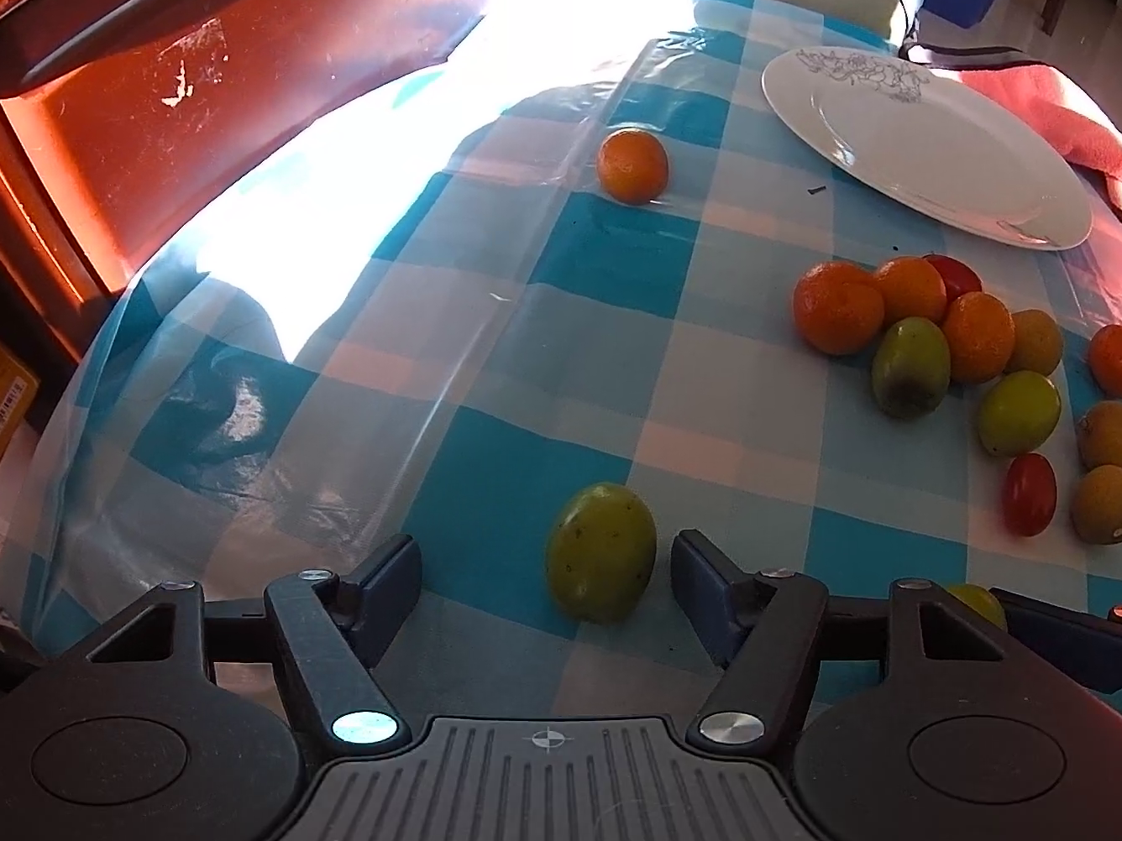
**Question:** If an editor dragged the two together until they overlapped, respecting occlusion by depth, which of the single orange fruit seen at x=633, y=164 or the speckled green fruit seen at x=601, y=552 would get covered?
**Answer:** the single orange fruit

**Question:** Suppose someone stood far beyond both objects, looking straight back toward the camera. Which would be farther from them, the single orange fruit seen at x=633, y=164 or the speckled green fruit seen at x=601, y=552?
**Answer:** the speckled green fruit

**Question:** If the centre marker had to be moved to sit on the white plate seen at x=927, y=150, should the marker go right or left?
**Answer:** right

